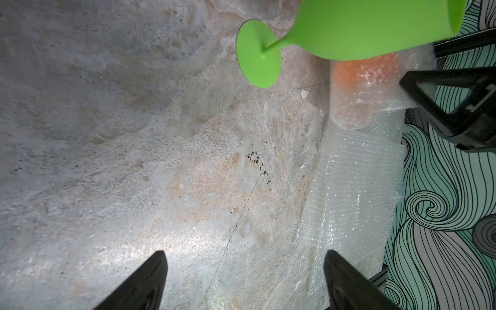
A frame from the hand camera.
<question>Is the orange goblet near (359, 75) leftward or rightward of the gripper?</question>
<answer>Right.</answer>
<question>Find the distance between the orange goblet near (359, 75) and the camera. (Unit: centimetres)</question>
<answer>Roughly 23.8cm.</answer>
